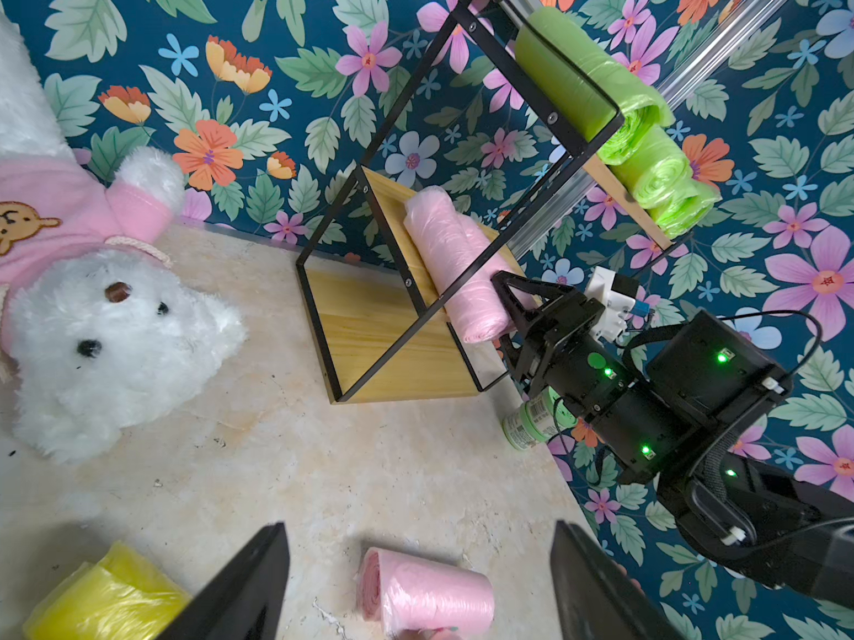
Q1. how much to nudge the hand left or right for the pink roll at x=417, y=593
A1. Left: 0.8 centimetres.

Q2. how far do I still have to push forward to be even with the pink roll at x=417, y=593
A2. 13.1 centimetres.

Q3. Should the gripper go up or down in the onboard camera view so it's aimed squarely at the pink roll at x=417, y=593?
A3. Down.

